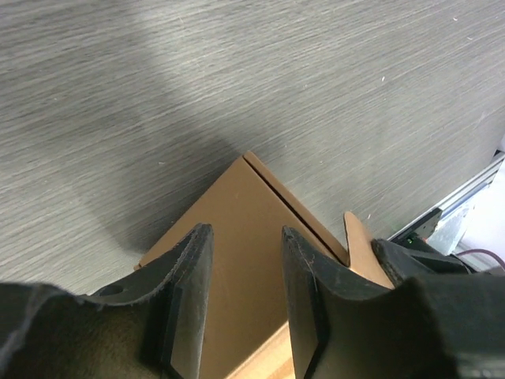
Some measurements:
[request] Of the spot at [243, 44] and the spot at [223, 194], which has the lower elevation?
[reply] The spot at [243, 44]
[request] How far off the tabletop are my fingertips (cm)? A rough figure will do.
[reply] ~8 centimeters
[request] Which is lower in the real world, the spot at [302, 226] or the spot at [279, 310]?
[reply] The spot at [302, 226]
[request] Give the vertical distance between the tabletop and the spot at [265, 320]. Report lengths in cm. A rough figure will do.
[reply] ~11 centimeters
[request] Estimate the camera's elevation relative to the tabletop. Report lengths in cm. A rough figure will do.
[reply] ~17 centimeters
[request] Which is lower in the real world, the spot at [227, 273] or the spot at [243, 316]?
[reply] The spot at [227, 273]
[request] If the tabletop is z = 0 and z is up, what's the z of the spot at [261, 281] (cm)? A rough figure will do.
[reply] ~9 centimeters
